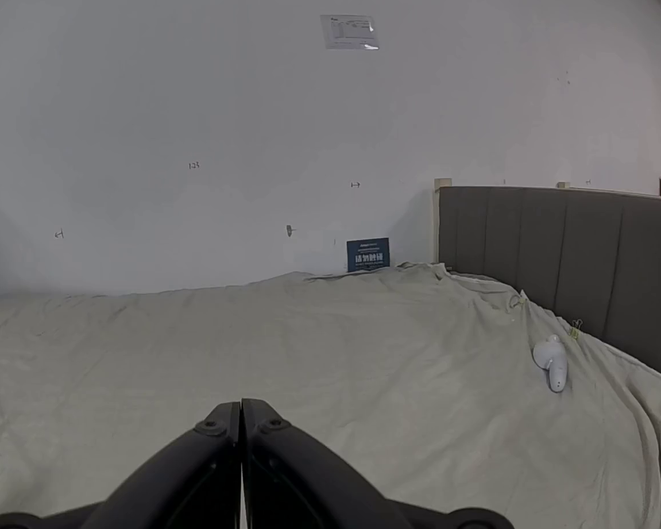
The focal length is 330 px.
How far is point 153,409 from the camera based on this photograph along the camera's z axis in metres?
0.43

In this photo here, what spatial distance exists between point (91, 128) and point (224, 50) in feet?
2.03

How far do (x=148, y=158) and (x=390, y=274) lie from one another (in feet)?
3.27

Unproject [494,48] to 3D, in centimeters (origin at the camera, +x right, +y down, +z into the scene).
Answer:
(85.0, -99.2, 124.8)

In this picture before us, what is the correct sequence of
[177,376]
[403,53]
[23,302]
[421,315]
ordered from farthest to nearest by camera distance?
[403,53]
[23,302]
[421,315]
[177,376]

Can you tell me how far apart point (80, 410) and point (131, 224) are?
0.89 meters

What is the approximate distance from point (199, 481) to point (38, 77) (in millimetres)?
1665

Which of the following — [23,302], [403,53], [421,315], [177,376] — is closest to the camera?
[177,376]

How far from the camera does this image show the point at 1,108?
822 mm

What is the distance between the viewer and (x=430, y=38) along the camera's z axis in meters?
1.18

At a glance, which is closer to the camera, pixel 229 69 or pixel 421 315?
pixel 421 315

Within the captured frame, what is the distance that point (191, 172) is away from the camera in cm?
110.5

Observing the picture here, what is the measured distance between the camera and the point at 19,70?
807 millimetres

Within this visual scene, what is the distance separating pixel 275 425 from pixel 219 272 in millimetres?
1191

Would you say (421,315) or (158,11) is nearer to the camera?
(421,315)

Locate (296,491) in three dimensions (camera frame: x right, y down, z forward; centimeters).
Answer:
(-0.5, 5.2, 6.3)

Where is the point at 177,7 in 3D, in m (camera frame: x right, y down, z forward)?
(-0.540, -1.045, 0.939)

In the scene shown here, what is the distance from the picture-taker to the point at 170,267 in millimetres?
1156

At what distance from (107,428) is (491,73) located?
1.82m

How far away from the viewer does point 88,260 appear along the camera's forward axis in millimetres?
1075

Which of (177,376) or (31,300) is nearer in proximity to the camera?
(177,376)

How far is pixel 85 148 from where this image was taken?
983mm

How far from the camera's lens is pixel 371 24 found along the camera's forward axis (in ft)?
3.68
